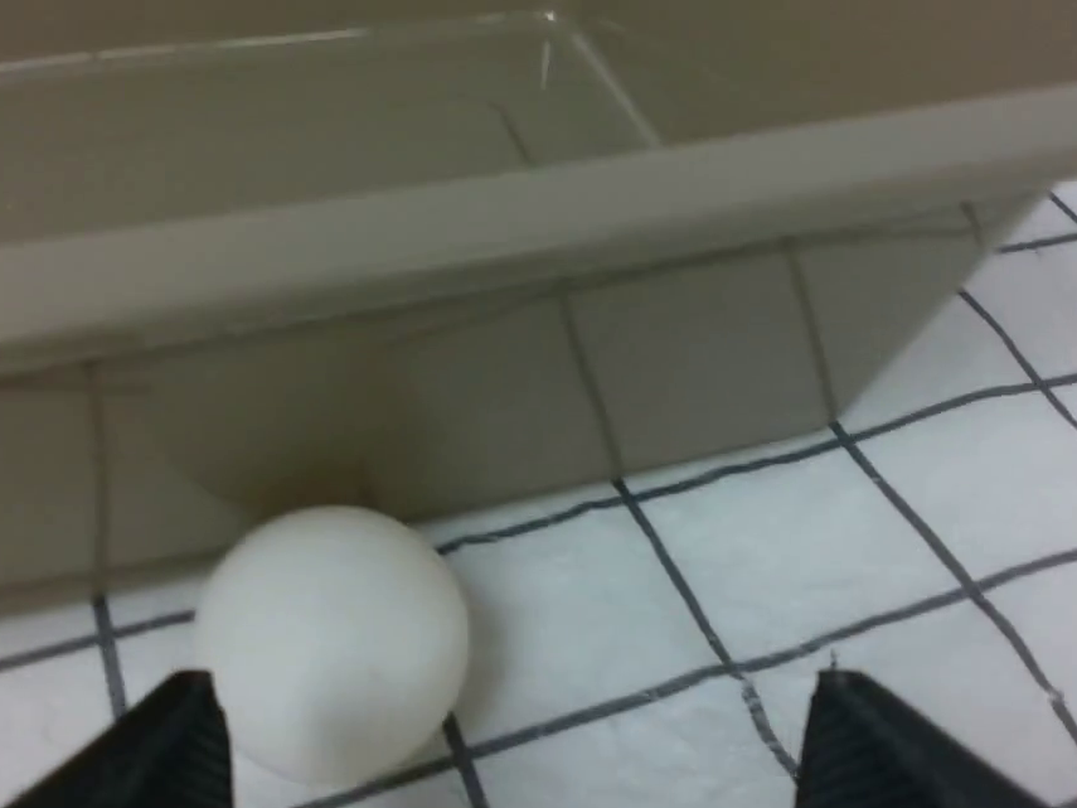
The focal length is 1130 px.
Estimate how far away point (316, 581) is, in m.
0.16
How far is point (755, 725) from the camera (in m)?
0.18
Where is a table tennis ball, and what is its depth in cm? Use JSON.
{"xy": [333, 632], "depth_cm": 15.4}
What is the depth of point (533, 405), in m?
0.17
